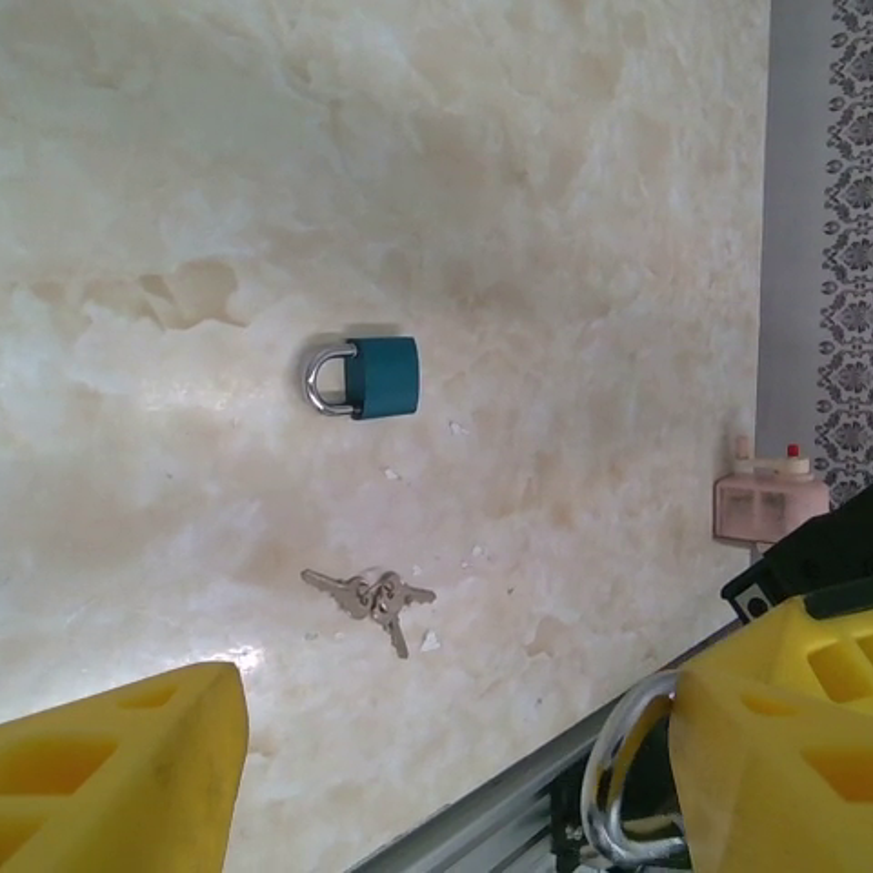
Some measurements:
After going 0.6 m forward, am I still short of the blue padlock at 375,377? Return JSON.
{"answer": false}
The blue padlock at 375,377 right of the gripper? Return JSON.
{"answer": false}
